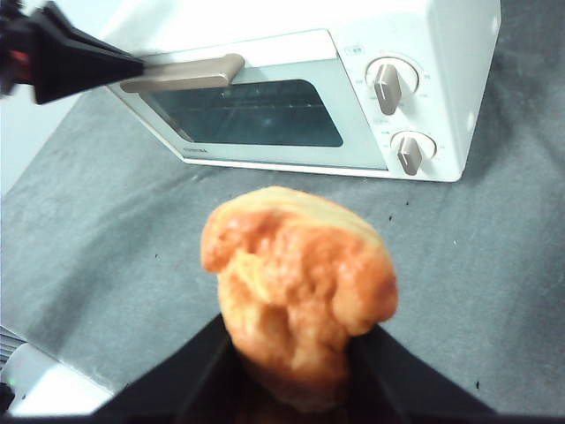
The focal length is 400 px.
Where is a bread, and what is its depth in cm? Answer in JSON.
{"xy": [305, 269], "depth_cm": 8.3}
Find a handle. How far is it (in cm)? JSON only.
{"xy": [208, 72], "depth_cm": 31.8}
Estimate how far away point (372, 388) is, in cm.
8.0
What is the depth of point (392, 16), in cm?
23.5
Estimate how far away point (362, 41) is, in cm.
25.7
